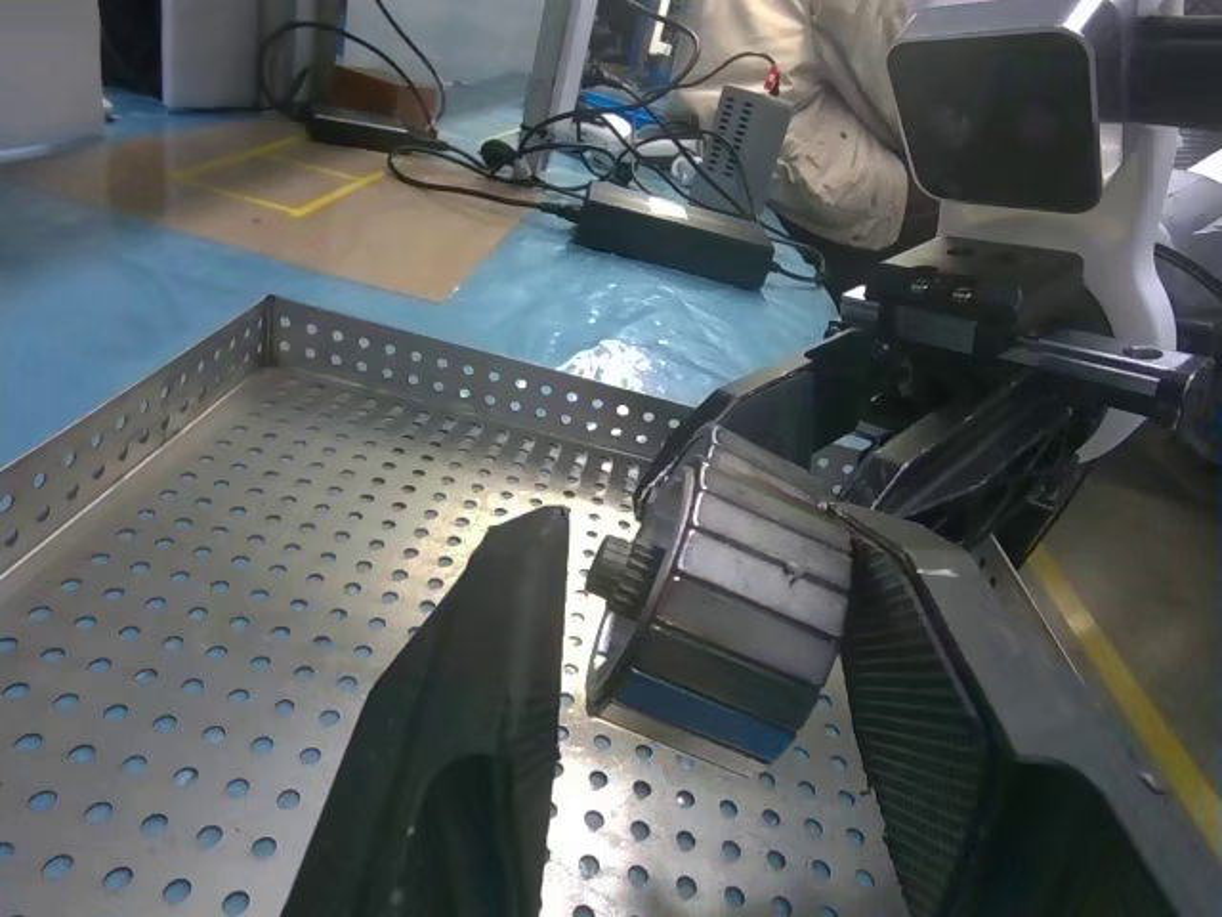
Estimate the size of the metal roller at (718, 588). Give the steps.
Physical span ≈ 4.2 cm
Edge pixels: (681, 731), (755, 448)
Span in the image = √((755 − 681)² + (731 − 448)²) = 293 px
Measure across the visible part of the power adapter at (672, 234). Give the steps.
Physical span ≈ 20.5 cm
Edge pixels: (577, 209), (771, 260)
Span in the image = √((771 − 577)² + (260 − 209)²) = 201 px
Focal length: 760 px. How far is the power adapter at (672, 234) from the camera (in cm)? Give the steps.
Distance from the camera = focal length × physical span ÷ span in the image = 760 × 20.5 ÷ 201 = 77.5 cm
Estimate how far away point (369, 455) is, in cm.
36.9
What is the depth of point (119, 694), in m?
0.23
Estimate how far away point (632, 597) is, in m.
0.10
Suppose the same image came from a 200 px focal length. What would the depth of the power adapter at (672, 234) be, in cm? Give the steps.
Distance from the camera = focal length × physical span ÷ span in the image = 200 × 20.5 ÷ 201 = 20.4 cm
